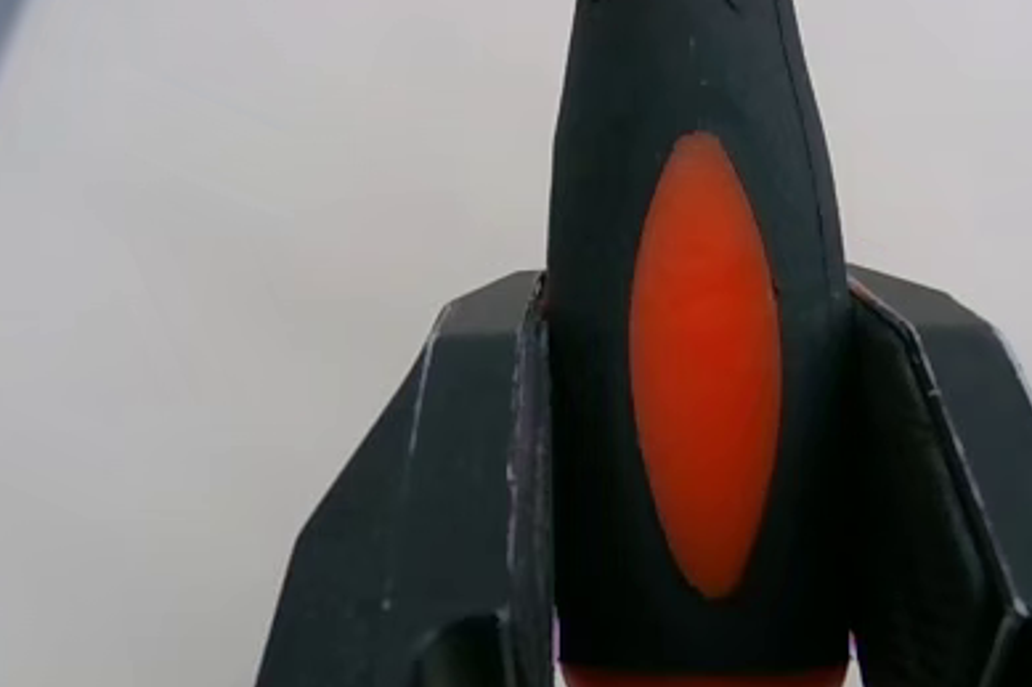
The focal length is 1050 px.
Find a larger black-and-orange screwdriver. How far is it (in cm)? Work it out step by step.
Pixel: (696, 271)
Edge pixels: (550, 246), (839, 246)
Apparent size = 839 - 550 = 289 px
True size ~ 2.2 cm
Depth = focal length * true size / apparent size = 1050 * 2.2 / 289 = 8.0 cm
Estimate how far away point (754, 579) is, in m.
0.07
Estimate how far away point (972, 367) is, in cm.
6.9
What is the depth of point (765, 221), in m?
0.08
